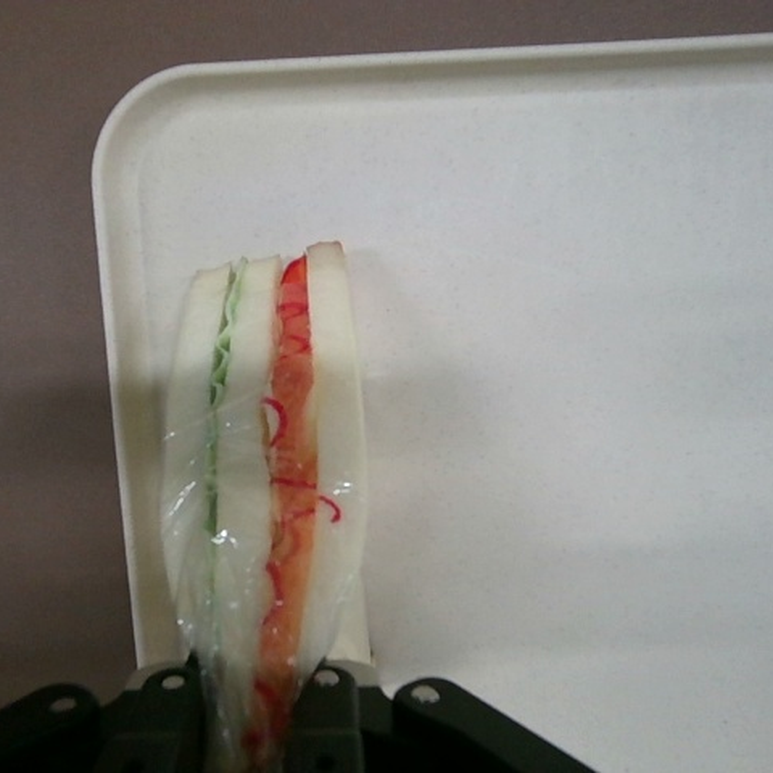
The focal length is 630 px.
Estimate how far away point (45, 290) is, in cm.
21.1
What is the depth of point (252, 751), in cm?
11.6
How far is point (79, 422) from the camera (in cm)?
21.7
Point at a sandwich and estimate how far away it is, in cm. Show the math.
Position in the image: (264, 483)
Edge pixels: (159, 511), (365, 506)
Size in pixels = √((365 - 159)² + (511 - 506)²) = 206 px
True size ≈ 5.1 cm
Depth = focal length · true size / size in pixels = 630 · 5.1 / 206 = 15.6 cm
